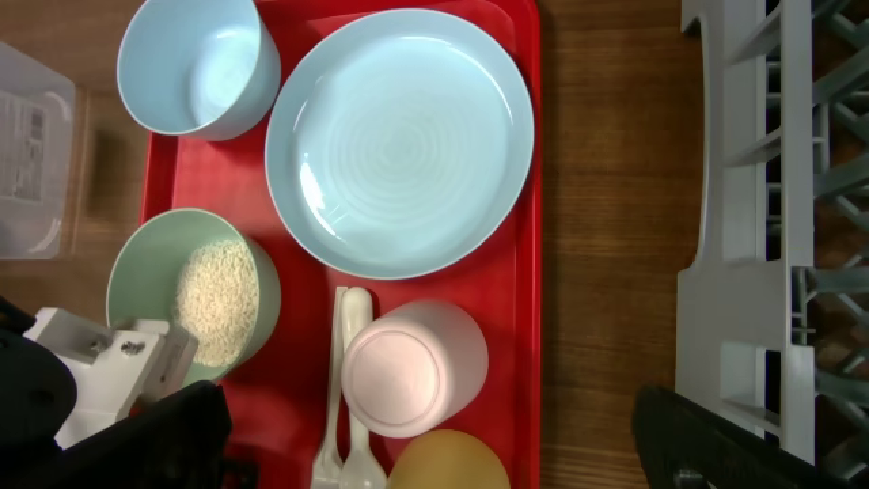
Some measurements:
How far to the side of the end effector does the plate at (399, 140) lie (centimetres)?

left: 2.3

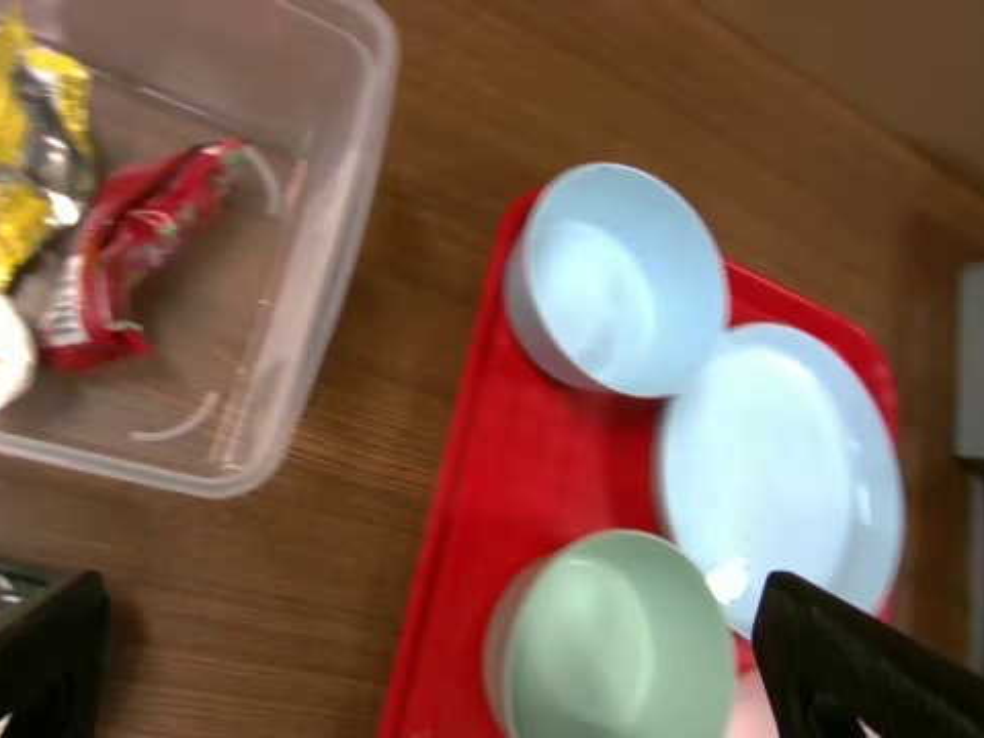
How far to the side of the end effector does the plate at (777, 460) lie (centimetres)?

right: 20.3

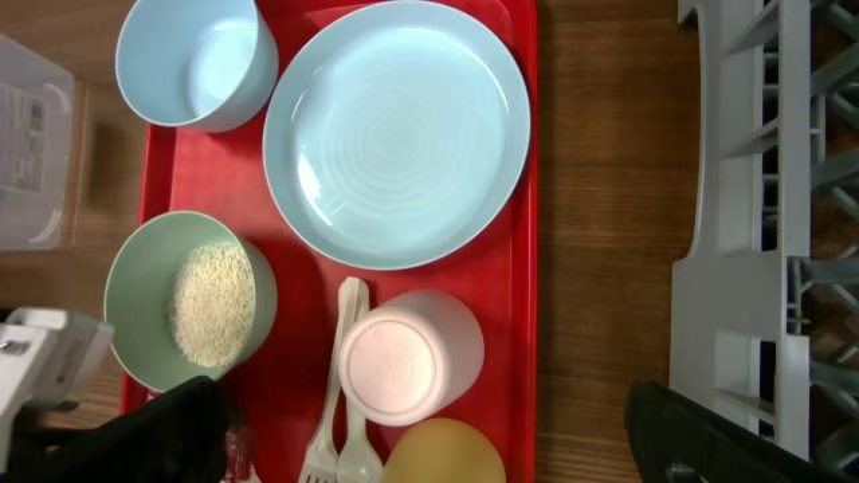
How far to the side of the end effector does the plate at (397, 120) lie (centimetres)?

left: 2.1

